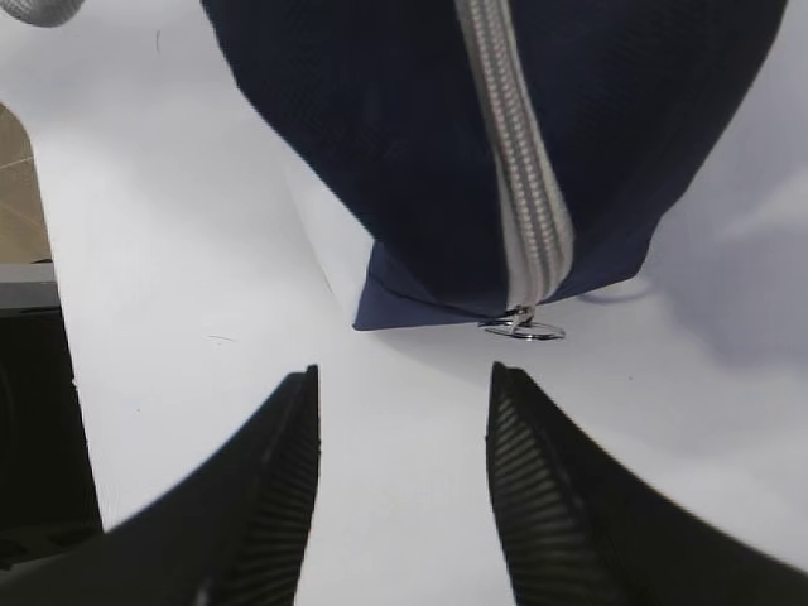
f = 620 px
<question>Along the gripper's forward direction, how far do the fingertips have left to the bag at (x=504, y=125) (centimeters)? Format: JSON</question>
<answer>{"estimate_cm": 2.2}</answer>
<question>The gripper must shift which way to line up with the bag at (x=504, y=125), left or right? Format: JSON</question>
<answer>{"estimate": "right"}</answer>
